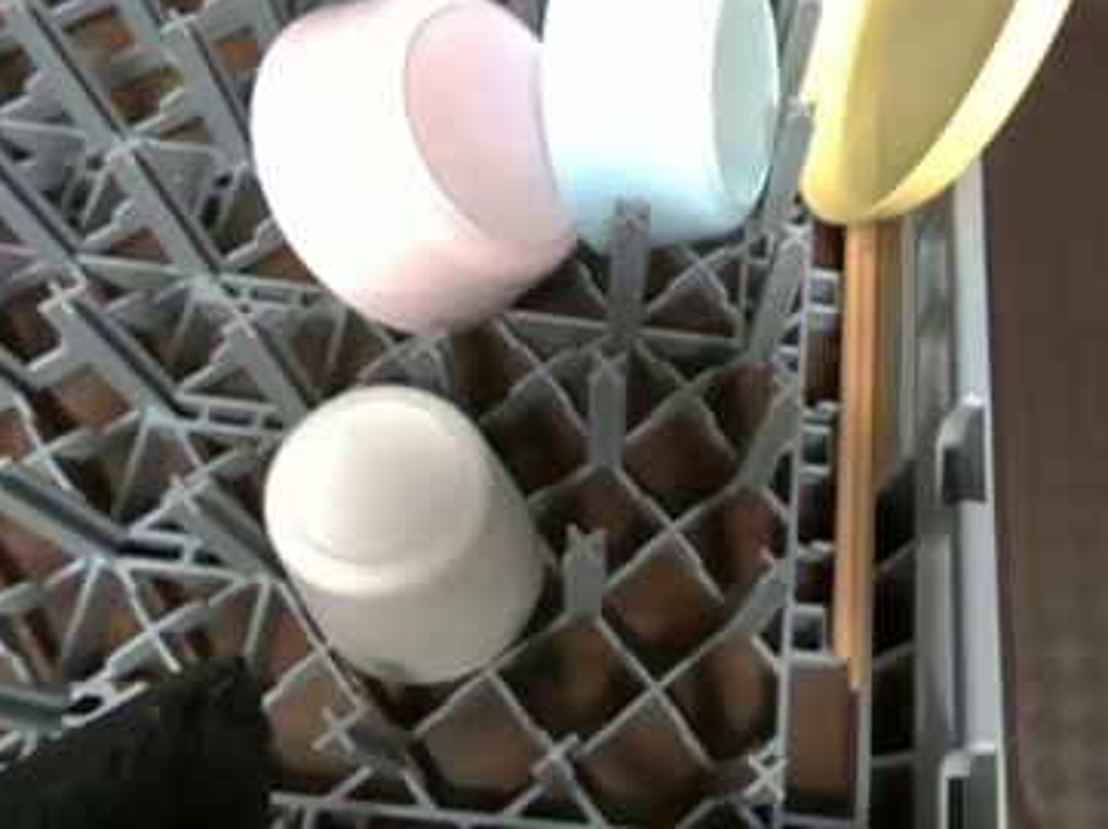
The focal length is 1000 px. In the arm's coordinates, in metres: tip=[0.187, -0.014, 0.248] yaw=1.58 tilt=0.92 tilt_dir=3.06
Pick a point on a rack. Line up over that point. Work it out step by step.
Rack: pixel (953, 563)
Going straight down, the gripper lands at: (607, 805)
Error right in the picture ≈ 0.095 m
Error up in the picture ≈ 0.064 m
Picture right, in the arm's axes = (cos(yaw), sin(yaw)) = (cos(1.58), sin(1.58)) = (-0.009, 1.000)
Picture up, in the arm's axes = (-sin(yaw), cos(yaw)) = (-1.000, -0.009)
Move = error right × picture right + error up × picture up = 0.095 × (-0.009, 1.000) + 0.064 × (-1.000, -0.009) = (-0.065, 0.094) m
Goal = tip + move = (0.187, -0.014) + (-0.065, 0.094) = (0.122, 0.080) m
Length of the move = √((-0.065)² + 0.094²) = 0.114 m
Lined up to begin with (within 0.02 m)? 0.114 ≥ 0.02, so no
